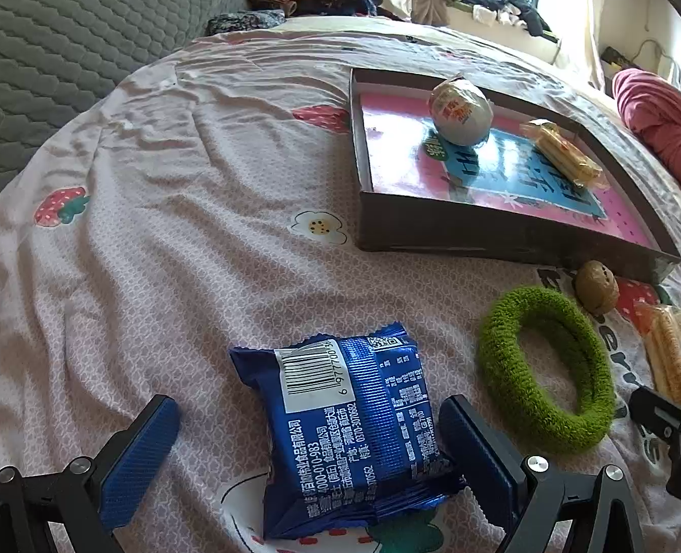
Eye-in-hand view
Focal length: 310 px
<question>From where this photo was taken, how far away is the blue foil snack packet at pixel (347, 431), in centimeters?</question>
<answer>8.8 centimeters</answer>
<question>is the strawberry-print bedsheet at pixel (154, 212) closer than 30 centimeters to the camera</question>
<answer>Yes</answer>
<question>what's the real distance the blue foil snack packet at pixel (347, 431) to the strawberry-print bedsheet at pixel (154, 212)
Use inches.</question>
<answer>7.0 inches</answer>
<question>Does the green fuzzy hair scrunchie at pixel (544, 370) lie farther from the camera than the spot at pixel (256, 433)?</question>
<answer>Yes</answer>
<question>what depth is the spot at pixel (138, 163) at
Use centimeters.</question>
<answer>22.0 centimeters</answer>
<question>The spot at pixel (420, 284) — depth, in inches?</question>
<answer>6.1 inches</answer>
